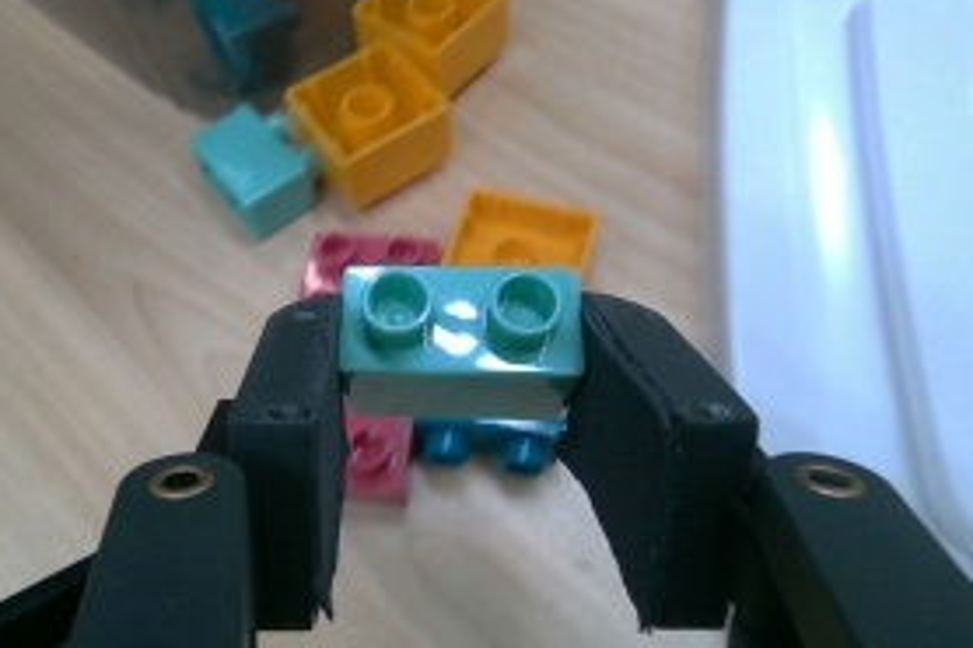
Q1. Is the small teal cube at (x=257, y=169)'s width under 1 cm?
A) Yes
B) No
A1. B

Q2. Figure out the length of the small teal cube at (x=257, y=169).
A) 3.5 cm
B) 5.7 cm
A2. A

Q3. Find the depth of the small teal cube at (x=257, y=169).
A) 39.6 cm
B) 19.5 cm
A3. B

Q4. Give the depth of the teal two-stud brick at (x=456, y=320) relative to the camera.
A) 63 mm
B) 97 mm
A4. B

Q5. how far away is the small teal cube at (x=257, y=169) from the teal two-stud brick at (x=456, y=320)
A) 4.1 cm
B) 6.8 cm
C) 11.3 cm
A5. C

